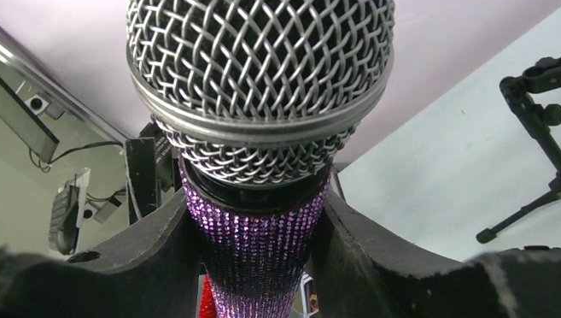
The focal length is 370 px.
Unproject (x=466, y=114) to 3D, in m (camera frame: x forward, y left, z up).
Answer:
(0.671, -0.331, 0.081)

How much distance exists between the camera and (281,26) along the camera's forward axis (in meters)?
0.061

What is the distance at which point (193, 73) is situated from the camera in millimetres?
65

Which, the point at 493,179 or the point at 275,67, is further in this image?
the point at 493,179

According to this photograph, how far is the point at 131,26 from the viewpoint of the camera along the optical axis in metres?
0.068

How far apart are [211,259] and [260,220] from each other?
1.30 inches

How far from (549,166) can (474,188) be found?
0.096m

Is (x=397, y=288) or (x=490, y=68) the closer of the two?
(x=397, y=288)

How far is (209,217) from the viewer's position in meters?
0.100

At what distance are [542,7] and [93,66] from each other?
2.998ft

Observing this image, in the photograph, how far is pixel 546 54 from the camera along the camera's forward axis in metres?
0.627

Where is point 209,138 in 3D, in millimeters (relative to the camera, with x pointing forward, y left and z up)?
(70, 14, 4)

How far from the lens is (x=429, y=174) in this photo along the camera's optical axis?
0.644m

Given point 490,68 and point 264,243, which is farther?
point 490,68

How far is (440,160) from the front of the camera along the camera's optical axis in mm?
645

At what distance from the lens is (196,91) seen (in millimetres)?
66

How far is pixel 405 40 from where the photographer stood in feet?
2.485

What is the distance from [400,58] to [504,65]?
0.185m

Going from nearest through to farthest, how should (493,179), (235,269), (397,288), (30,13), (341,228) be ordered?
(397,288), (341,228), (235,269), (493,179), (30,13)

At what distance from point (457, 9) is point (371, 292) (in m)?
0.805

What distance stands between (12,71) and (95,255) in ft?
2.825

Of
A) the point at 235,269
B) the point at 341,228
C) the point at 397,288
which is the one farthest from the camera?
the point at 235,269

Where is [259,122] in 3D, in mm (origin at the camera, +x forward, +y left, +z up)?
(68, 4, 7)
